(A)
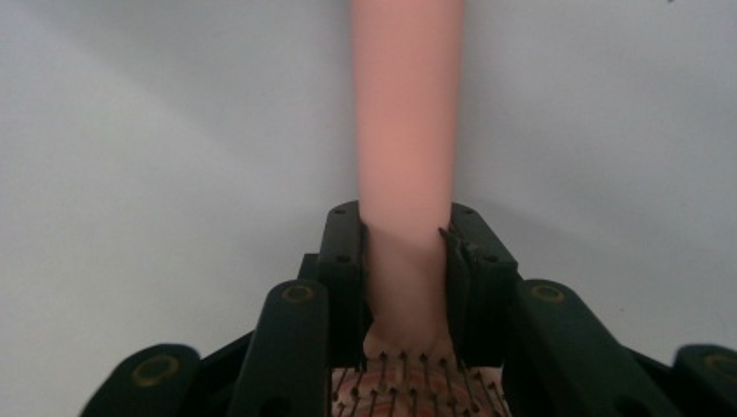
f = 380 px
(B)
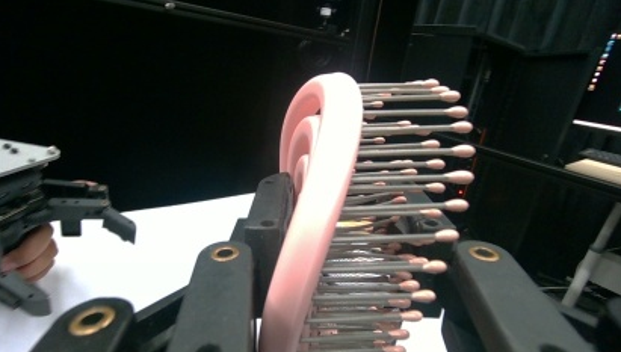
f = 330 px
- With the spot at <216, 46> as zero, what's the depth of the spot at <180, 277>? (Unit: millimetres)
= -747
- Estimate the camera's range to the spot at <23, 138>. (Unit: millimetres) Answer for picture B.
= 901
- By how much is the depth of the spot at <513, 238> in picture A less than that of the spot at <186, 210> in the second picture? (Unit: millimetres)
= 448
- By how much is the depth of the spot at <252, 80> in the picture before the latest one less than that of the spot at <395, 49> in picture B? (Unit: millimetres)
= 1369
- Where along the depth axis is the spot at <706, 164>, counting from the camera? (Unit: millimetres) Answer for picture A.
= 101
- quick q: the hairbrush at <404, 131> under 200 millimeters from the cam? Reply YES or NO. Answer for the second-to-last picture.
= YES
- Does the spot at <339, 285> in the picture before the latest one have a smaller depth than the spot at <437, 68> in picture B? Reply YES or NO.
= YES
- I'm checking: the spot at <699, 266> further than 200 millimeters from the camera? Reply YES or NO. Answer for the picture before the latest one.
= NO
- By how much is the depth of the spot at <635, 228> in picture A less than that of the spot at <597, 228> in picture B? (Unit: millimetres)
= 1498
